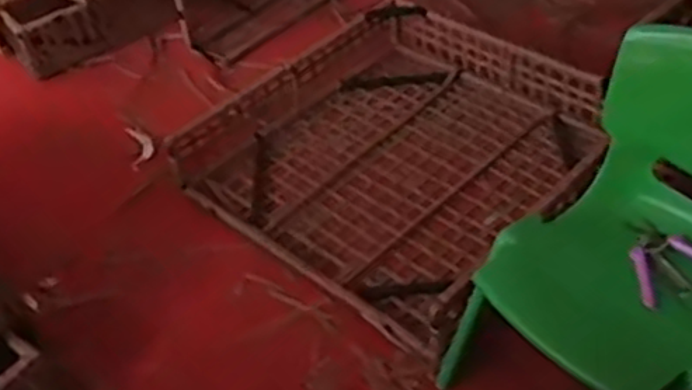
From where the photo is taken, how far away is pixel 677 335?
0.992 meters

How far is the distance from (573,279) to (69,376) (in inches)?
30.47

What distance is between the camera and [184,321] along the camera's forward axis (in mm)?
1401

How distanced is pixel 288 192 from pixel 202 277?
0.272 metres

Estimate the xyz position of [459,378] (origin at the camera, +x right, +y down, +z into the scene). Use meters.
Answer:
(0.170, 0.274, 1.276)

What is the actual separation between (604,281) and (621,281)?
0.021 meters

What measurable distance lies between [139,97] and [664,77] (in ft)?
3.878

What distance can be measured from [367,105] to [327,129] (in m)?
0.122

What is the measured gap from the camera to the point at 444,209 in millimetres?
1590

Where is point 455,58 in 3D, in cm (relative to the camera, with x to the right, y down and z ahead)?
(25.0, -31.2, 194.0)

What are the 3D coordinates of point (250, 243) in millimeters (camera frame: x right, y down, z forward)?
(-169, 86, 1517)

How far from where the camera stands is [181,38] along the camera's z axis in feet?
6.853

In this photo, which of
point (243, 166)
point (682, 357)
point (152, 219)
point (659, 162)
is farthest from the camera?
point (243, 166)

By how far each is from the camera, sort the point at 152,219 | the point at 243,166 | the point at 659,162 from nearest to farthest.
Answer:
the point at 659,162, the point at 152,219, the point at 243,166

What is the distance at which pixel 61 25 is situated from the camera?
1.976 metres

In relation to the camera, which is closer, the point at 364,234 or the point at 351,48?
the point at 364,234

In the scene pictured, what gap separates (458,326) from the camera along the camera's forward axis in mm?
1267

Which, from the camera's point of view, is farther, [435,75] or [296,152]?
[435,75]

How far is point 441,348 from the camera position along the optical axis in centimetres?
129.3

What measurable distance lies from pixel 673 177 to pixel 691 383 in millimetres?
320

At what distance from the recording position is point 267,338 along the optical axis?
1.394 m

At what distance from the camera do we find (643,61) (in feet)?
3.601

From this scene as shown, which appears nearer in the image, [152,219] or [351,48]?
[152,219]
